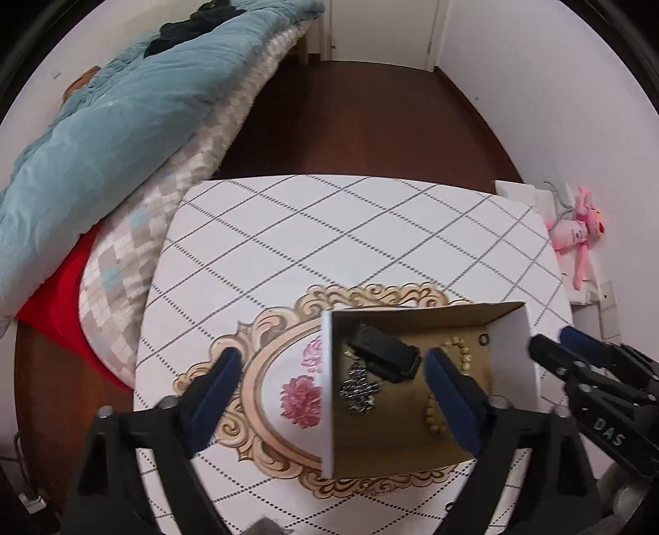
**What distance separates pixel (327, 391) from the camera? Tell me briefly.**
Maybe 15 cm.

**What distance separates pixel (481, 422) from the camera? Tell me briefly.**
Maybe 6 cm.

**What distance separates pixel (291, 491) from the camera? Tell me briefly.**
Maybe 17 cm.

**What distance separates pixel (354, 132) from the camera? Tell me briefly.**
Maybe 103 cm.

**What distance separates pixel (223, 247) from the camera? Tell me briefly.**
Maybe 27 cm.

